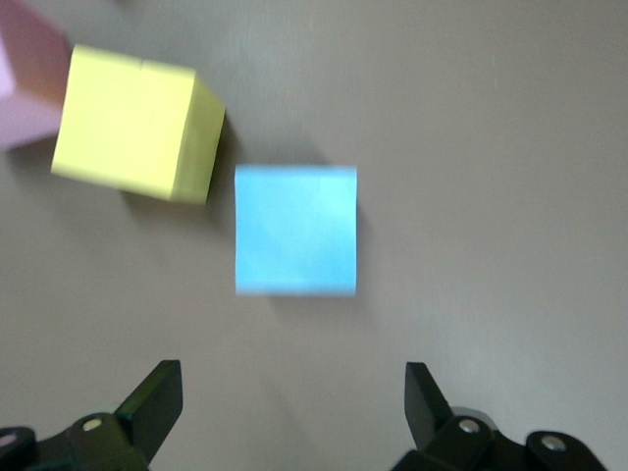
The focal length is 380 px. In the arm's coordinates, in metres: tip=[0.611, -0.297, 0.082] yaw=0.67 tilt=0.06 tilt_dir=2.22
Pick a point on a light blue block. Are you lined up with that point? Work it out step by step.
Light blue block: at (295, 211)
Where the gripper would land: (301, 329)
Gap right in the picture ≈ 0.001 m
Gap up in the picture ≈ 0.076 m
Picture right, in the arm's axes = (cos(yaw), sin(yaw)) = (cos(0.67), sin(0.67)) = (0.784, 0.621)
Picture up, in the arm's axes = (-sin(yaw), cos(yaw)) = (-0.621, 0.784)
Move = gap right × picture right + gap up × picture up = 0.001 × (0.784, 0.621) + 0.076 × (-0.621, 0.784) = (-0.046, 0.060) m
Goal = tip + move = (0.611, -0.297) + (-0.046, 0.060) = (0.565, -0.237) m
Length of the move = √((-0.046)² + 0.060²) = 0.076 m
Lined up (within 0.02 m)? 0.076 ≥ 0.02, so no
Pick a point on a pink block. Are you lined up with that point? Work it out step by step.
Pink block: at (33, 48)
Where the gripper would land: (301, 329)
Gap right in the picture ≈ -0.144 m
Gap up in the picture ≈ 0.170 m
Picture right, in the arm's axes = (cos(yaw), sin(yaw)) = (cos(0.67), sin(0.67)) = (0.784, 0.621)
Picture up, in the arm's axes = (-sin(yaw), cos(yaw)) = (-0.621, 0.784)
Move = gap right × picture right + gap up × picture up = -0.144 × (0.784, 0.621) + 0.170 × (-0.621, 0.784) = (-0.218, 0.044) m
Goal = tip + move = (0.611, -0.297) + (-0.218, 0.044) = (0.393, -0.253) m
Length of the move = √((-0.218)² + 0.044²) = 0.222 m
Lined up (within 0.02 m)? 0.222 ≥ 0.02, so no
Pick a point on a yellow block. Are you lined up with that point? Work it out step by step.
Yellow block: at (142, 122)
Where the gripper would land: (301, 329)
Gap right in the picture ≈ -0.074 m
Gap up in the picture ≈ 0.121 m
Picture right, in the arm's axes = (cos(yaw), sin(yaw)) = (cos(0.67), sin(0.67)) = (0.784, 0.621)
Picture up, in the arm's axes = (-sin(yaw), cos(yaw)) = (-0.621, 0.784)
Move = gap right × picture right + gap up × picture up = -0.074 × (0.784, 0.621) + 0.121 × (-0.621, 0.784) = (-0.133, 0.049) m
Goal = tip + move = (0.611, -0.297) + (-0.133, 0.049) = (0.478, -0.248) m
Length of the move = √((-0.133)² + 0.049²) = 0.142 m
Lined up (within 0.02 m)? 0.142 ≥ 0.02, so no
